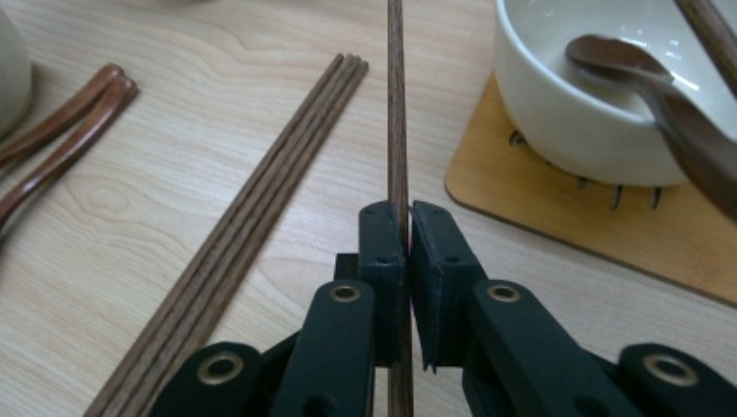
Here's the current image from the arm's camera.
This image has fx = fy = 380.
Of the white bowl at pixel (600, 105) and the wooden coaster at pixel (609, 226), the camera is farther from the wooden coaster.
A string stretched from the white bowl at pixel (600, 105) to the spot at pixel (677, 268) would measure 8.9 centimetres.
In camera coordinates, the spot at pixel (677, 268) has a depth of 15.1 centimetres.
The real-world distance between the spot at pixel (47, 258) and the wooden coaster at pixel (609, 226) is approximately 26.3 centimetres.
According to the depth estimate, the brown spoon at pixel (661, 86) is 11.5 centimetres from the camera.
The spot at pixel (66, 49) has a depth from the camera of 25.4 centimetres.
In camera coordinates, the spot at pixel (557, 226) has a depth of 16.3 centimetres.
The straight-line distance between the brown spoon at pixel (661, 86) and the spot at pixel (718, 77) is 8.2 centimetres.
